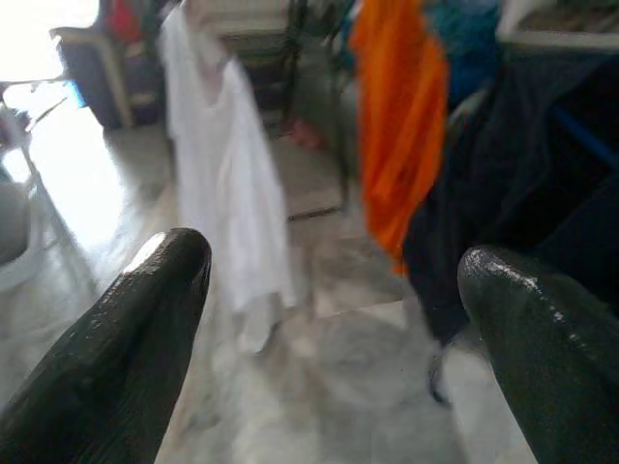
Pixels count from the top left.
- depth of pixel <505, 292>: 8.3 centimeters.
- pixel <246, 417> depth (from camera): 80.3 centimeters.
- direct distance pixel <505, 292>–pixel <246, 417>: 82.9 centimeters.
